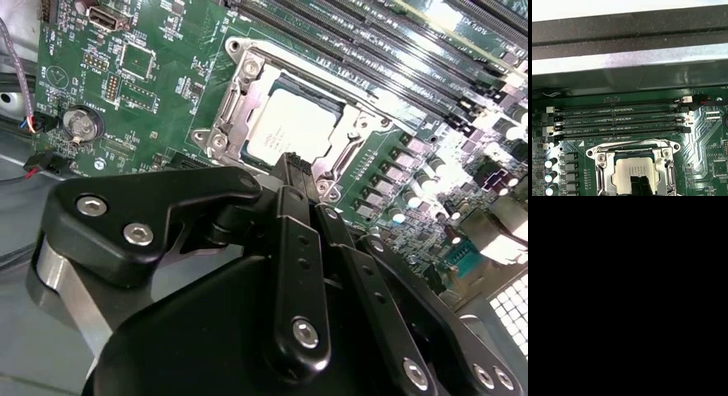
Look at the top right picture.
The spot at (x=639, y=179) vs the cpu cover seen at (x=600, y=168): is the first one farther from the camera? No
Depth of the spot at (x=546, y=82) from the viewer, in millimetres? Approximately 147 millimetres
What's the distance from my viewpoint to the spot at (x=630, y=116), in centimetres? Approximately 20.9 centimetres
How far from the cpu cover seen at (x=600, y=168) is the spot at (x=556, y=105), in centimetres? Approximately 8.4 centimetres
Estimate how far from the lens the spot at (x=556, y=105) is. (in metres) Approximately 0.207 metres
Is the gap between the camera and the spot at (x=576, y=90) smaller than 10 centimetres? No
